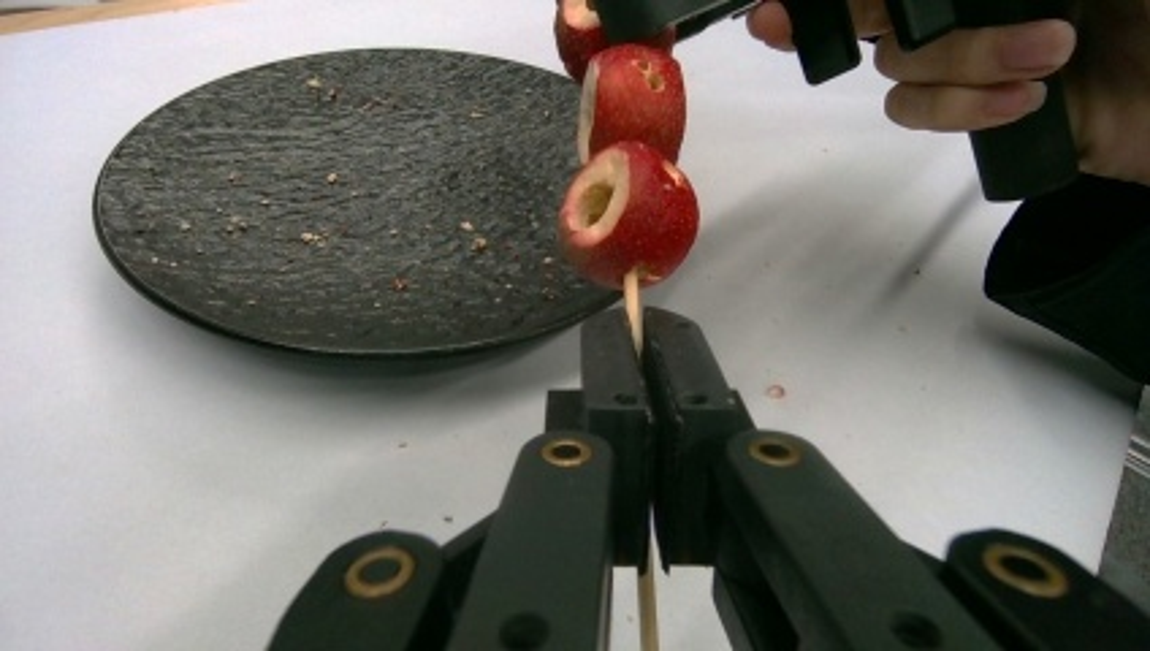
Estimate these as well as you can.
### Want the dark plate seen at column 329, row 199 closer to the image centre? Push it from which side, right or left?
Left

### Which side of the image, left or right, is farther from the dark plate seen at column 329, row 199?
Right

